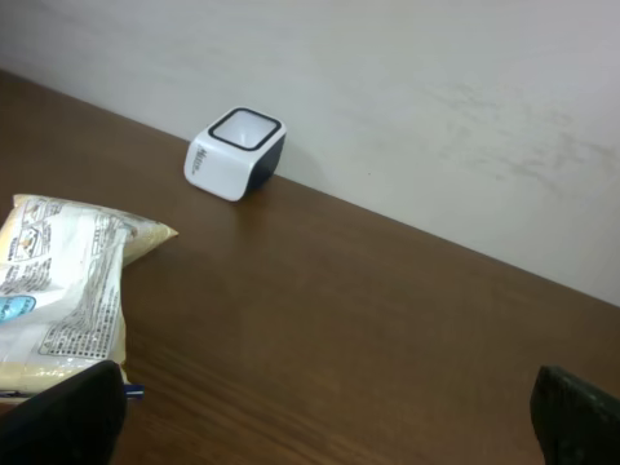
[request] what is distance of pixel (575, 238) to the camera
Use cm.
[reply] Along the camera's viewing axis, pixel (575, 238) is 56.3 centimetres out.
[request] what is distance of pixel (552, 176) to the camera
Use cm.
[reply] Along the camera's viewing axis, pixel (552, 176) is 54.1 centimetres out.
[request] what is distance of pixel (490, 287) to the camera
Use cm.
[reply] Along the camera's viewing axis, pixel (490, 287) is 53.1 centimetres out.
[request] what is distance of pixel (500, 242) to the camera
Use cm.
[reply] Along the camera's viewing axis, pixel (500, 242) is 59.7 centimetres out.
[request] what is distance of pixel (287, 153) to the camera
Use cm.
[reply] Along the camera's viewing axis, pixel (287, 153) is 64.6 centimetres out.
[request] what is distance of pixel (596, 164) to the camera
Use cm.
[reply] Along the camera's viewing axis, pixel (596, 164) is 51.9 centimetres out.
